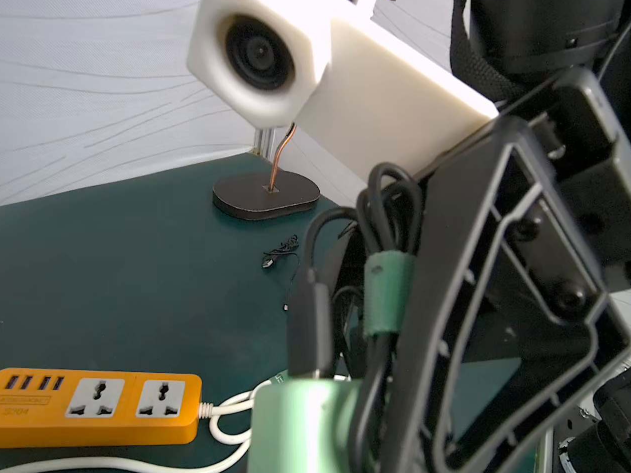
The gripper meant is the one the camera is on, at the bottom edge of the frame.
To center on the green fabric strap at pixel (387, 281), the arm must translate right.
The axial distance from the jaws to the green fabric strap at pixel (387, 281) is 0.8 centimeters.
